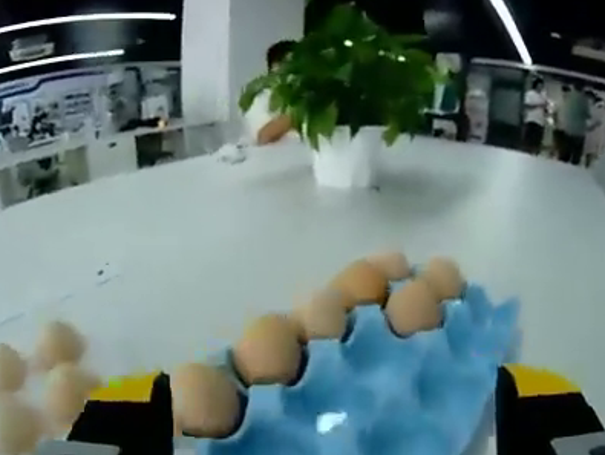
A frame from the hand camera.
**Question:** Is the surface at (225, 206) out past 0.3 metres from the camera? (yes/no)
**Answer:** Yes

